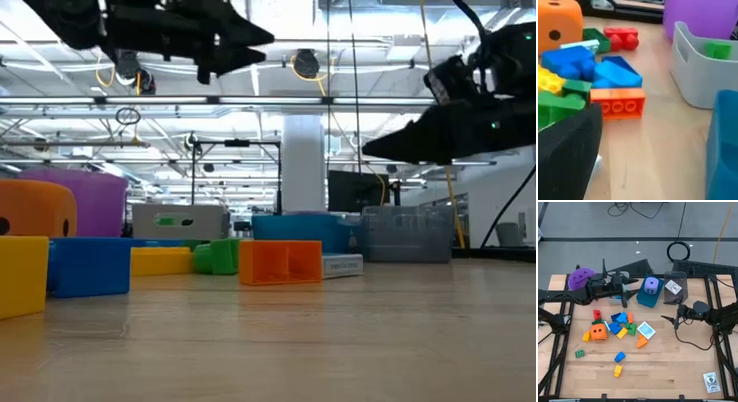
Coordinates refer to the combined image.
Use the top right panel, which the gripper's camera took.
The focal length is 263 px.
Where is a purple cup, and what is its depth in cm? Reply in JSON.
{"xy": [707, 1], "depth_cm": 48.4}
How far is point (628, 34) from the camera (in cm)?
48.7
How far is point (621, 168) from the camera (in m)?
0.25
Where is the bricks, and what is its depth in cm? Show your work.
Pixel: (570, 74)
Edges: (541, 57), (594, 64)
Size in pixels = sqrt((594 - 541)^2 + (64 - 57)^2) = 53 px
Physical size ≈ 7.2 cm
Distance from the camera = focal length * physical size / size in pixels = 263 * 7.2 / 53 = 35.7 cm
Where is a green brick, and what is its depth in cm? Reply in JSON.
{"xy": [717, 49], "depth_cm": 42.0}
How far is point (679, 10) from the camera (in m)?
0.51
